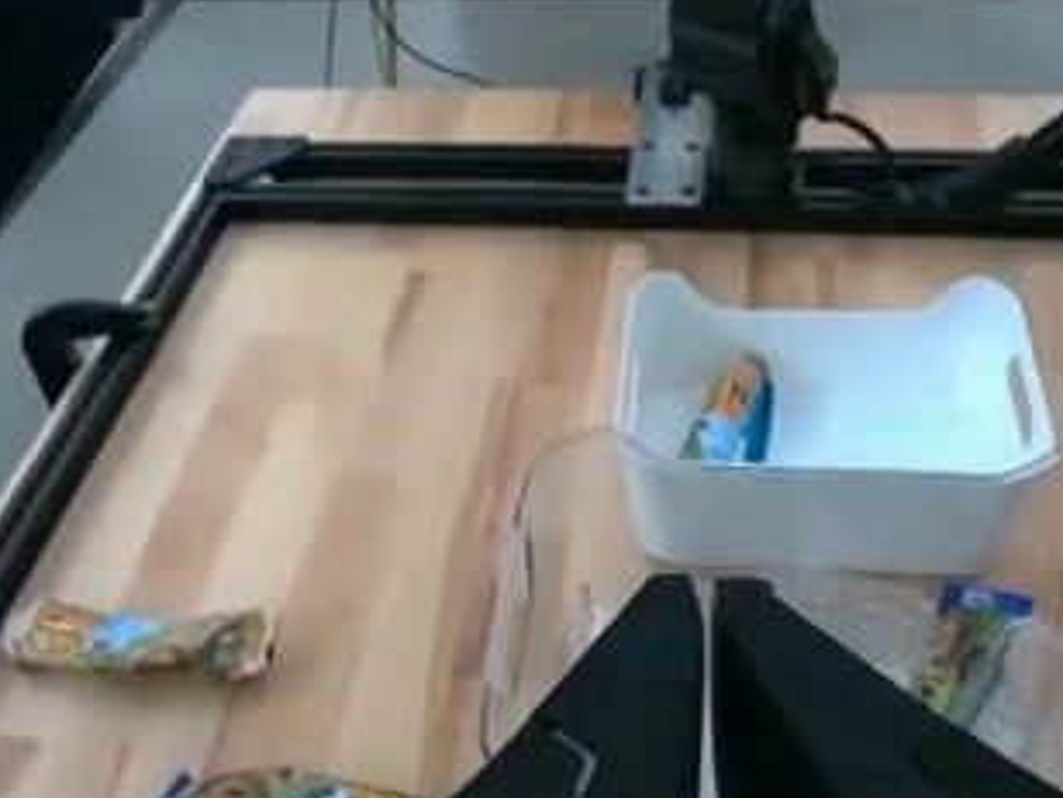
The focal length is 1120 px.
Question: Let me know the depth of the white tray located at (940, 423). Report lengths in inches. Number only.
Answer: 23.5

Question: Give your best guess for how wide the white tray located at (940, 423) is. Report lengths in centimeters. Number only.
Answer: 20.4

